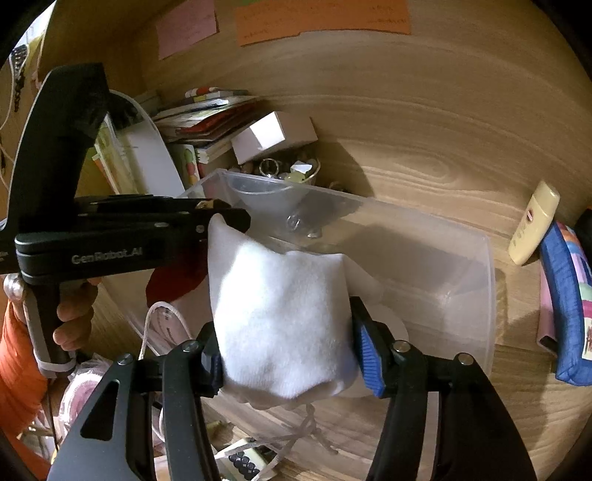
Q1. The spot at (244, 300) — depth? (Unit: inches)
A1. It's roughly 3.3 in from the lens.

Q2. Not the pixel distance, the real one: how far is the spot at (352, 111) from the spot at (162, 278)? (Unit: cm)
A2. Best guess: 24.6 cm.

